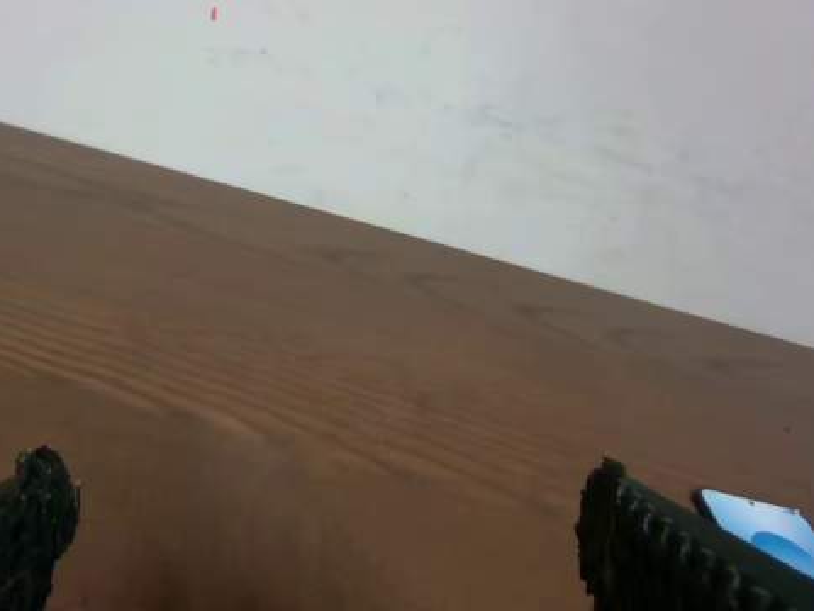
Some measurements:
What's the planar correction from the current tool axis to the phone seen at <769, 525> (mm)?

right 285 / down 208

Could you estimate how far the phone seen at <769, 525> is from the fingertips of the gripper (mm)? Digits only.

398

